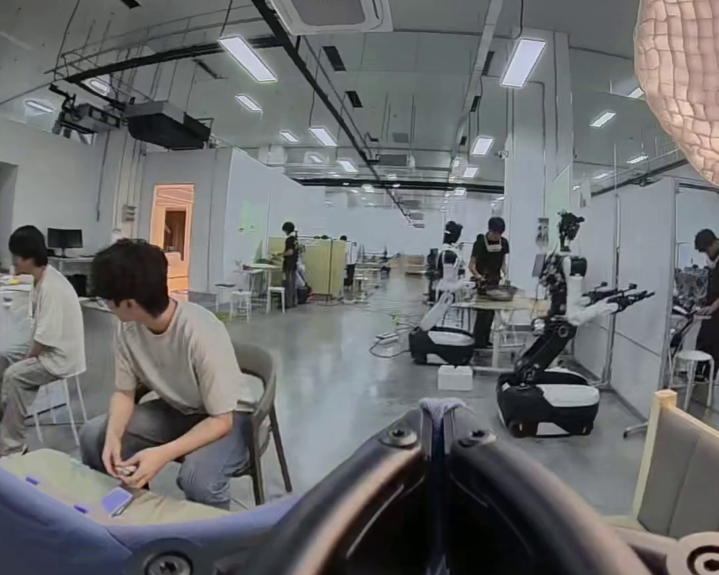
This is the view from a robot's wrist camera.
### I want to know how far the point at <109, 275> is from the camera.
The camera is 98.8 centimetres from the point at <109, 275>.

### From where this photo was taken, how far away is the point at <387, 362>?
415.0 centimetres or so.

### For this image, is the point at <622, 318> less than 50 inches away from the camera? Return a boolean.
False

